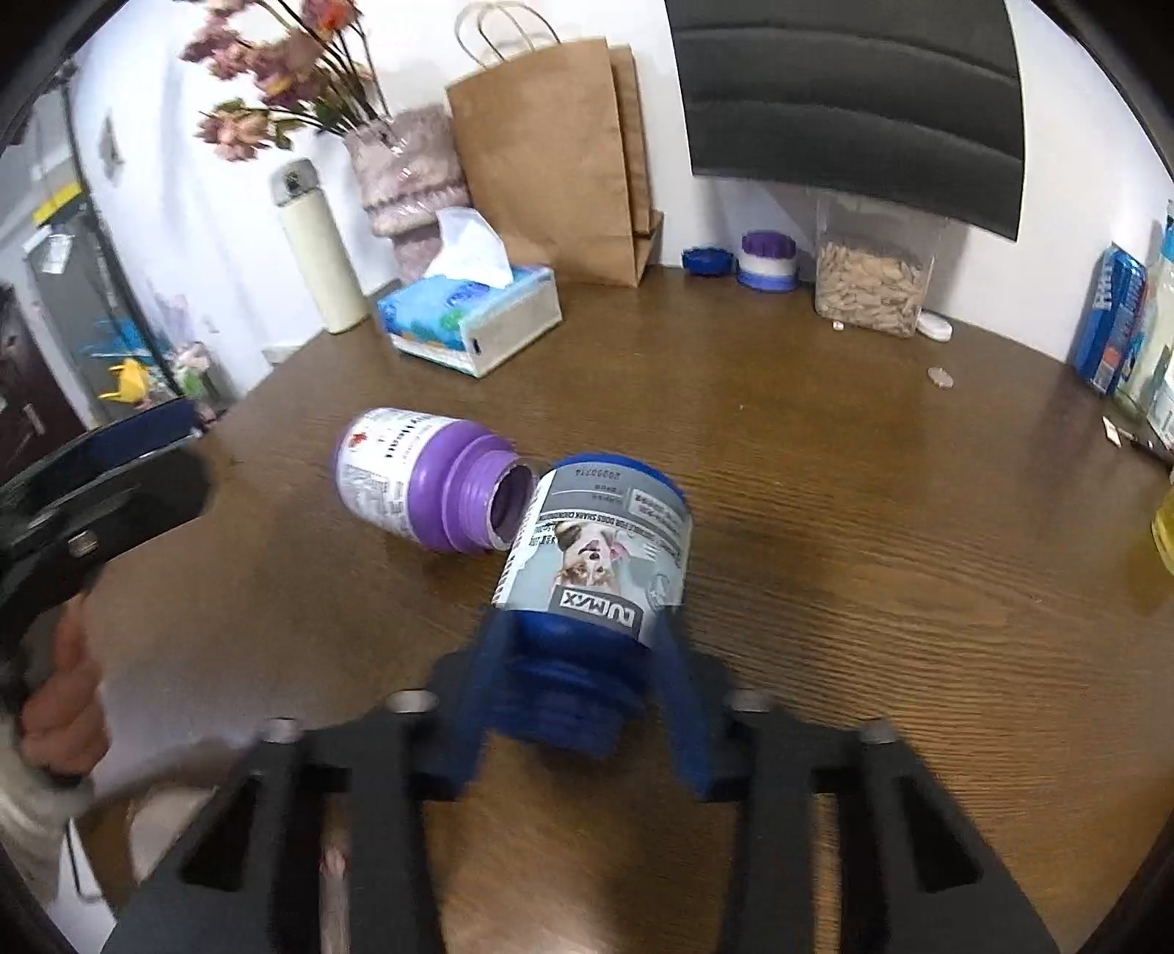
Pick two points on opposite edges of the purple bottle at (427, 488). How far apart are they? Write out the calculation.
Physical size: about 5.7 cm
Opposite edges: (409, 539), (453, 419)
Apparent size = sqrt((453 - 409)^2 + (539 - 419)^2) = 128 px
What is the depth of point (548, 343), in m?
0.352
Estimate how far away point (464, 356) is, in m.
0.320
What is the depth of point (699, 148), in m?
0.249
